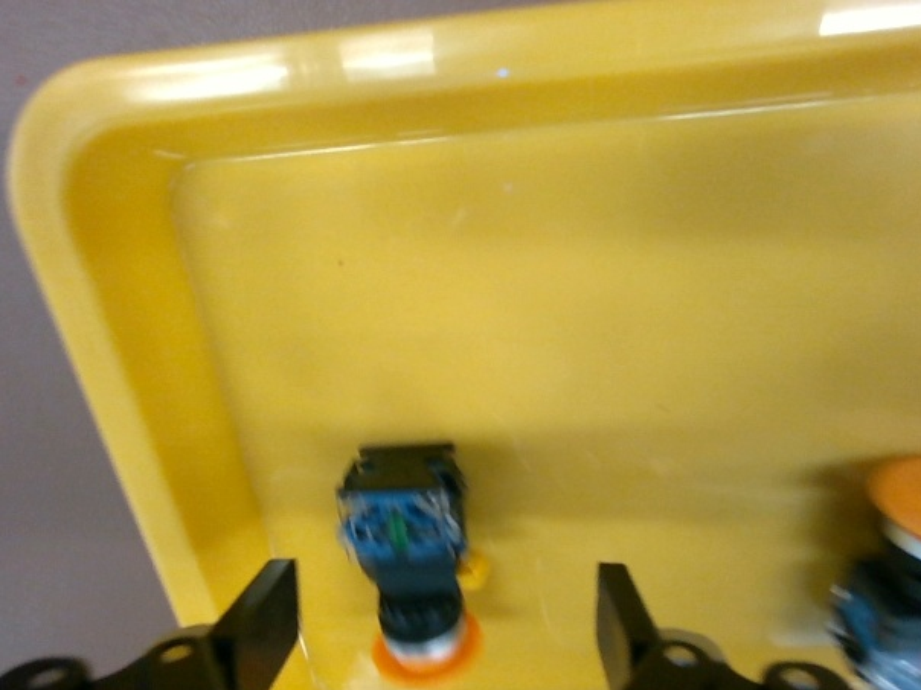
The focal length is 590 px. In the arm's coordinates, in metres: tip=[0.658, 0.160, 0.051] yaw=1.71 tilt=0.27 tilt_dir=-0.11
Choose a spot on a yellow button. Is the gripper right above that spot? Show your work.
Yellow button: at (474, 571)
Spot straight below the gripper: (459, 545)
Error right in the picture: about 0.003 m
Error up in the picture: about -0.031 m
Picture right, in the arm's axes = (cos(yaw), sin(yaw)) = (cos(1.71), sin(1.71)) = (-0.139, 0.990)
Picture up, in the arm's axes = (-sin(yaw), cos(yaw)) = (-0.990, -0.139)
Move = error right * picture right + error up * picture up = 0.003 * (-0.139, 0.990) + (-0.031) * (-0.990, -0.139) = (0.030, 0.007) m
Goal = tip + move = (0.658, 0.160) + (0.030, 0.007) = (0.688, 0.167) m
Length of the move = sqrt(0.030^2 + 0.007^2) = 0.031 m
Lined up (within 0.02 m)? 0.031 >= 0.02, so no
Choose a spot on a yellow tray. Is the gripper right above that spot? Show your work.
Yellow tray: at (137, 305)
Spot straight below the gripper: (459, 545)
Error right in the picture: about -0.088 m
Error up in the picture: about 0.073 m
Picture right, in the arm's axes = (cos(yaw), sin(yaw)) = (cos(1.71), sin(1.71)) = (-0.139, 0.990)
Picture up, in the arm's axes = (-sin(yaw), cos(yaw)) = (-0.990, -0.139)
Move = error right * picture right + error up * picture up = -0.088 * (-0.139, 0.990) + 0.073 * (-0.990, -0.139) = (-0.060, -0.097) m
Goal = tip + move = (0.658, 0.160) + (-0.060, -0.097) = (0.598, 0.063) m
Length of the move = sqrt((-0.060)^2 + (-0.097)^2) = 0.114 m
Lined up (within 0.02 m)? 0.114 >= 0.02, so no
